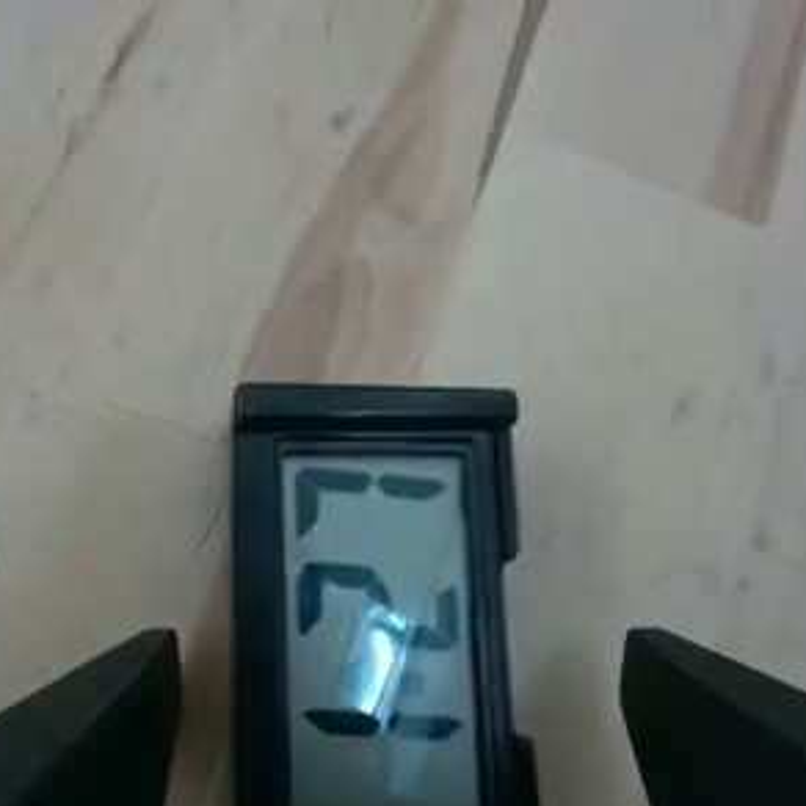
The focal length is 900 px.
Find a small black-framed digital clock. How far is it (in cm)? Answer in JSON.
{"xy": [387, 777], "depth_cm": 10.4}
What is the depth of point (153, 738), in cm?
9.4
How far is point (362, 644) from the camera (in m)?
0.107
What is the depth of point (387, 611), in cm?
10.8
